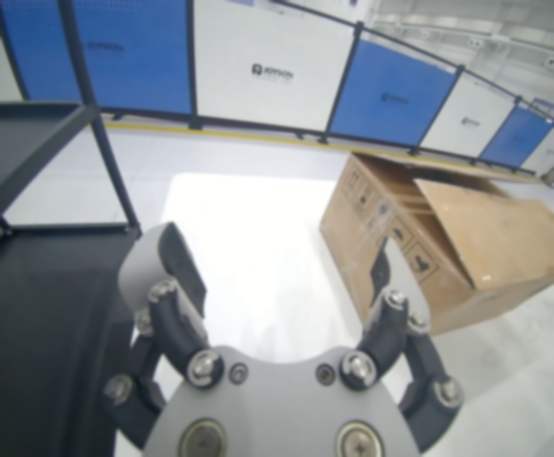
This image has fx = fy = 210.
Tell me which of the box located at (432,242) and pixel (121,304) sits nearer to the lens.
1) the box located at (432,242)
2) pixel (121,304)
1) the box located at (432,242)
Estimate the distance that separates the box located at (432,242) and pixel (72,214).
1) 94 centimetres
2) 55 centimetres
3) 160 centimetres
3) 160 centimetres
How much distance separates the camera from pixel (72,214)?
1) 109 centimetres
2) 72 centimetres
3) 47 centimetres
1) 109 centimetres
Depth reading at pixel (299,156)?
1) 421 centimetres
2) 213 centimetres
2) 213 centimetres
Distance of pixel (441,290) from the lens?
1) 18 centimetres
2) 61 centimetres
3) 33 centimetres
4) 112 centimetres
1) 18 centimetres
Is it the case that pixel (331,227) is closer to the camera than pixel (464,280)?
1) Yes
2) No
2) No
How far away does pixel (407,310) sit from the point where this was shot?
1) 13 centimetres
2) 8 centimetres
2) 8 centimetres
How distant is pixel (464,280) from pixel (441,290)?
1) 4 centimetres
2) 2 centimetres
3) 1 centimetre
2) 2 centimetres
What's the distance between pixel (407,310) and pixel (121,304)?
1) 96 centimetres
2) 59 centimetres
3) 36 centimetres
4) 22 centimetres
2) 59 centimetres
